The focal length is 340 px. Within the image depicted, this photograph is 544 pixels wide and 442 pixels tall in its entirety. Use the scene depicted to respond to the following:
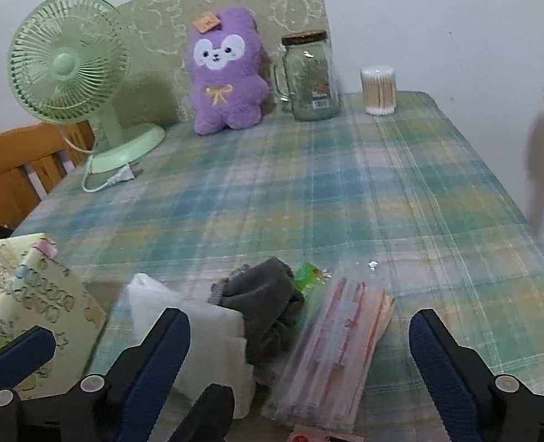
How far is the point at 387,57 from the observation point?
0.553 metres

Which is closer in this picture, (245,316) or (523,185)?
(245,316)

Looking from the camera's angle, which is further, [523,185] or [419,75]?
[523,185]

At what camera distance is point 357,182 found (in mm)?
358

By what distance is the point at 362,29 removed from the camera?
528 mm

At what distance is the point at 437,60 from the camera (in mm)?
537

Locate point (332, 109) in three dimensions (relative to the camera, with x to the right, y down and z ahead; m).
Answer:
(0.094, -0.177, 0.519)

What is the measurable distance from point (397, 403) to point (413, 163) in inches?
11.04

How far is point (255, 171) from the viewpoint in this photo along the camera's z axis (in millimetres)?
428

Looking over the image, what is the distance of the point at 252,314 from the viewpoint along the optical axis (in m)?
0.179

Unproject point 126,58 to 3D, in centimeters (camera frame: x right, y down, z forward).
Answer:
(-23.5, -25.7, 46.6)

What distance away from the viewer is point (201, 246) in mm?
327

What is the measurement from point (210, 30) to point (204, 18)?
0.113 feet

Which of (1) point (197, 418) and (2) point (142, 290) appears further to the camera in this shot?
(2) point (142, 290)

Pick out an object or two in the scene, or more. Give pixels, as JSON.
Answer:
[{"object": "clear plastic packet", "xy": [341, 353]}]

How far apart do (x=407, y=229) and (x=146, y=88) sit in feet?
1.945

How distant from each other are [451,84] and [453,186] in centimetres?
37.0

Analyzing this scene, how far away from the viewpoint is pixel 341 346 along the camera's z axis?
6.51 inches
